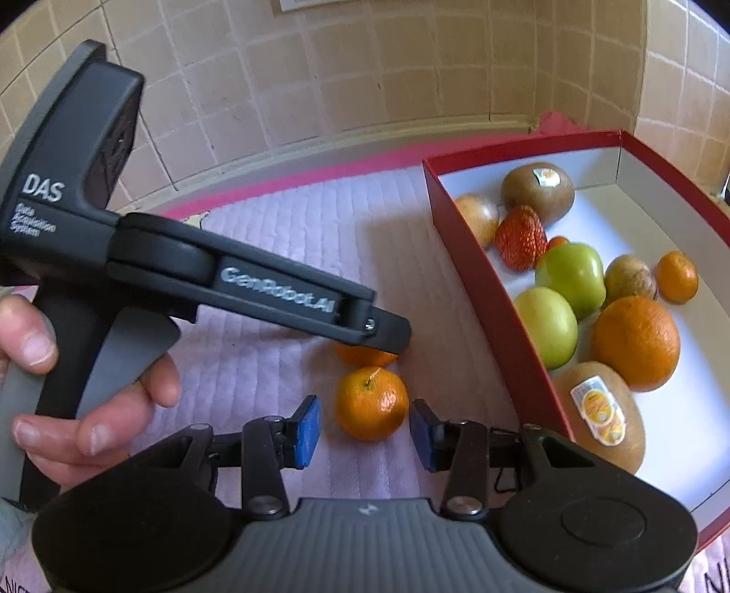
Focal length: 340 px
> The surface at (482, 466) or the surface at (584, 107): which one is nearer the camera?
the surface at (482, 466)
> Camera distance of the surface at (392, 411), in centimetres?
16.9 cm
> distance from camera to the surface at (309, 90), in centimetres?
33.2 cm
